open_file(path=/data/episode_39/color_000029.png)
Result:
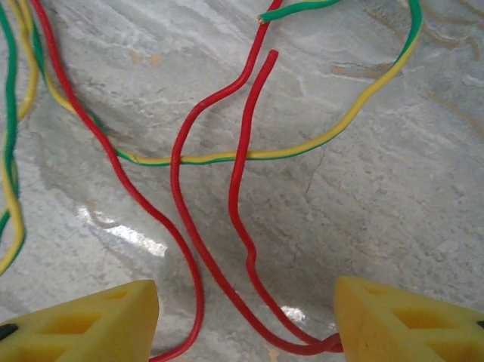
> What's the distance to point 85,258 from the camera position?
12.0 cm.
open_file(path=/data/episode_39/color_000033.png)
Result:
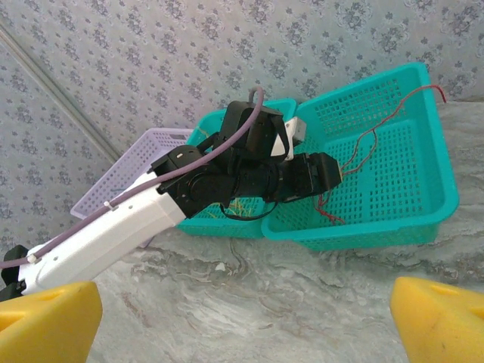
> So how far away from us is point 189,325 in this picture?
50.5 cm.
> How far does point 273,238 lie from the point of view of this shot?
44.0 cm.
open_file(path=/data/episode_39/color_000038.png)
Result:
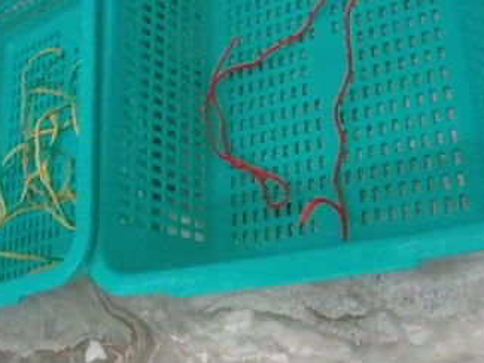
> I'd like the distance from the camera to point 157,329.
44.1 cm.
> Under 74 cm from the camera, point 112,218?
Yes.
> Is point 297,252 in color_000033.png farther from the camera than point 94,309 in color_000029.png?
Yes.
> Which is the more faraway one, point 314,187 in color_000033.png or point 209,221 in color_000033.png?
Point 209,221 in color_000033.png.
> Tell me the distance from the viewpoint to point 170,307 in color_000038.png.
44.2 cm.
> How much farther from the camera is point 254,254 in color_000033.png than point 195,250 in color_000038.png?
13.7 cm.
